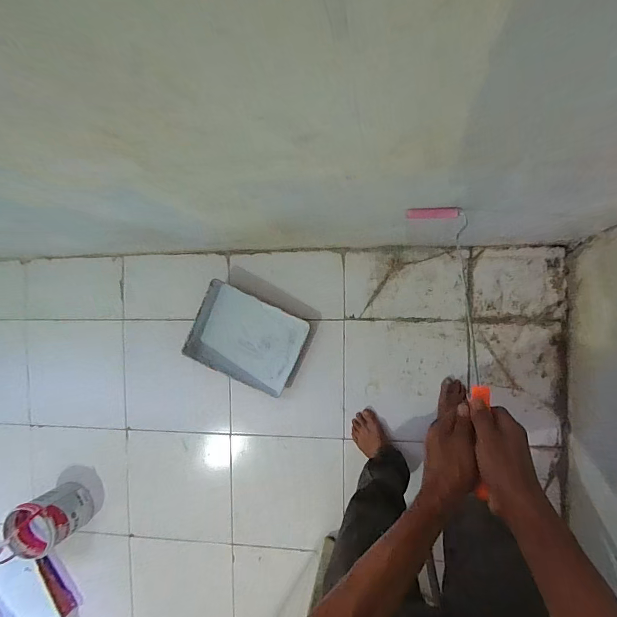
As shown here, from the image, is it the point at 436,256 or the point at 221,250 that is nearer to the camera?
the point at 436,256

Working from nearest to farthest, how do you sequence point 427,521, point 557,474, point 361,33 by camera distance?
point 361,33
point 427,521
point 557,474

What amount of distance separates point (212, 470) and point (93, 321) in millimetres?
775

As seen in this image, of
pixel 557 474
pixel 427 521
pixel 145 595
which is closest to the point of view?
pixel 427 521

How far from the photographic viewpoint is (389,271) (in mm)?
1215

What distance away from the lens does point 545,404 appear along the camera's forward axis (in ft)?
3.706

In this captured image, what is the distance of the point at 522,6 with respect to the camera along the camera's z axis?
0.273m

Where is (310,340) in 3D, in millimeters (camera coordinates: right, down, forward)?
(9, 117, 1260)

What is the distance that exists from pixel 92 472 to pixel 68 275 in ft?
2.529

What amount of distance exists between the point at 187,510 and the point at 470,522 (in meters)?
1.183

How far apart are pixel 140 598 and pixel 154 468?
0.524 meters

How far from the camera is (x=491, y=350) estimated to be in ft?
3.787

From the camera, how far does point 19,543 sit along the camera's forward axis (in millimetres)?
1283

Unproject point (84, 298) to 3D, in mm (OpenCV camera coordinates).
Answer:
(-913, -26, 1595)

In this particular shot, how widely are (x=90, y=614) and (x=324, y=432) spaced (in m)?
1.282

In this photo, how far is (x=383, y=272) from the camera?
3.997 ft

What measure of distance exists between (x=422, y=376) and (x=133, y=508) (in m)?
1.178

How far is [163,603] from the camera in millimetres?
1417

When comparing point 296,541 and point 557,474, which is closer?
point 557,474

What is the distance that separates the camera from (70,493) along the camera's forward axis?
1.341 meters

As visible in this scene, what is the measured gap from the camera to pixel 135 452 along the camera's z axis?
55.52 inches

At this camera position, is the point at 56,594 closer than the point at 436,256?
No

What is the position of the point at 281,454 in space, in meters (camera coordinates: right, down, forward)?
(-0.095, 0.534, 1.315)
